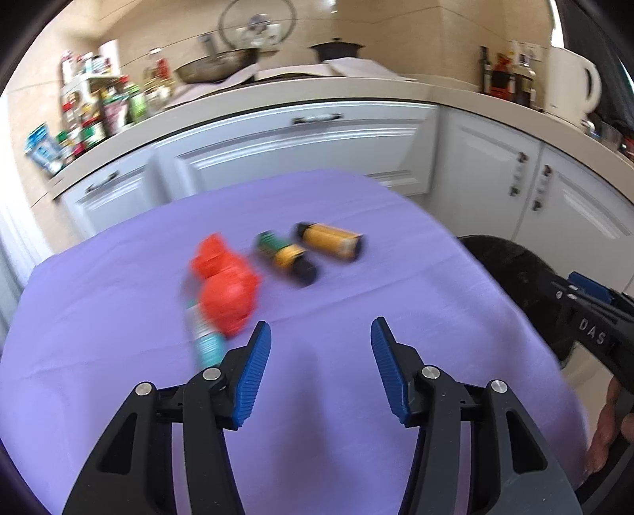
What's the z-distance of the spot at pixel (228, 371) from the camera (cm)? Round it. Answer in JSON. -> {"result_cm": 8}
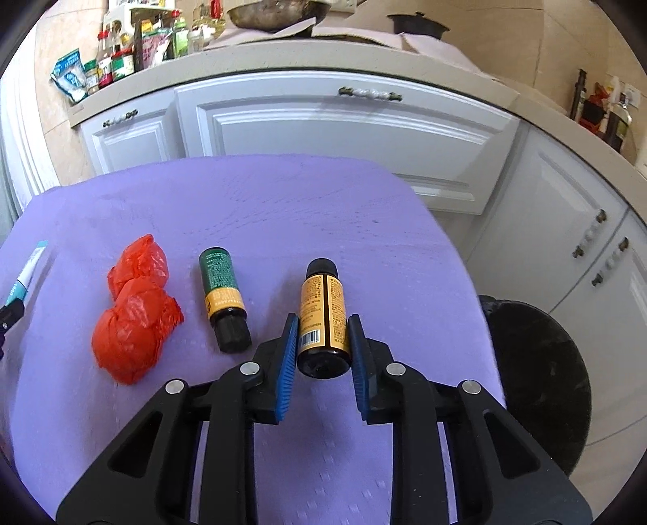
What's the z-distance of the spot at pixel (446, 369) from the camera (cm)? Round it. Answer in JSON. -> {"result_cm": 12}
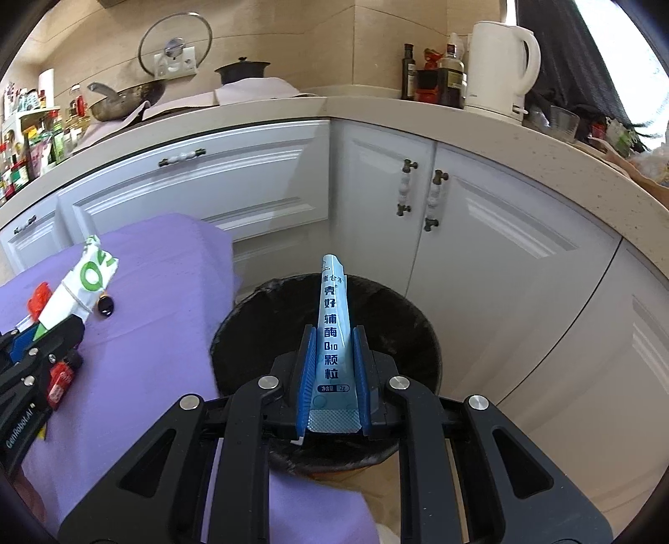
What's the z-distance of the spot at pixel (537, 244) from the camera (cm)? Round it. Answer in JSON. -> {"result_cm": 28}
